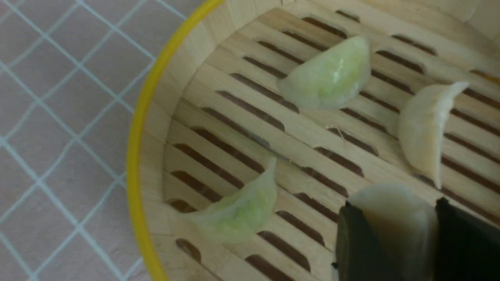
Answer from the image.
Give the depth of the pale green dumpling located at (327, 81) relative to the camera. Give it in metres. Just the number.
0.187
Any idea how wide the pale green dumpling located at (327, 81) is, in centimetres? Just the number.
3.1
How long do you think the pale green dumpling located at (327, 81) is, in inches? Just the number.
1.9
